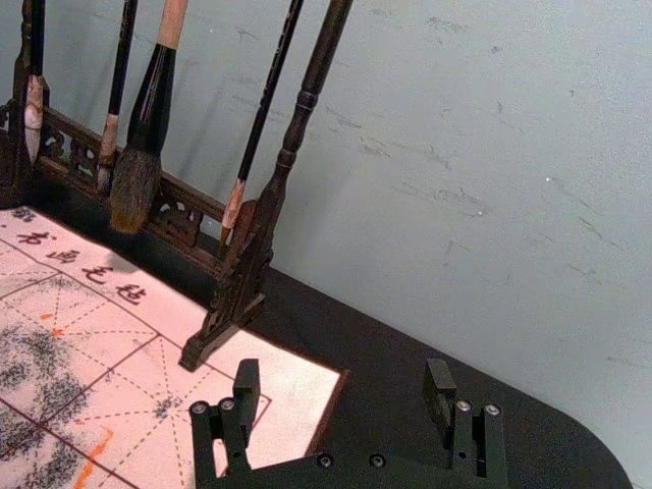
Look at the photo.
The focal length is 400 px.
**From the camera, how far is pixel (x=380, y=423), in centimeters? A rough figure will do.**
31 centimeters

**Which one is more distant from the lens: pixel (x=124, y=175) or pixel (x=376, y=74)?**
pixel (x=376, y=74)

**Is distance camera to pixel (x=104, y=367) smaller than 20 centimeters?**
no

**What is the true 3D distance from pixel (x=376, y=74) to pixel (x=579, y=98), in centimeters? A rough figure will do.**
17 centimeters

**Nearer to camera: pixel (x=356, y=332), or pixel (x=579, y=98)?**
pixel (x=579, y=98)

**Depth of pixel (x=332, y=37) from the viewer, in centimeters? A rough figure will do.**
24 centimeters

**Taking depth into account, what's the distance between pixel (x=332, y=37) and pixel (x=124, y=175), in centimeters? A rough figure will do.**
17 centimeters

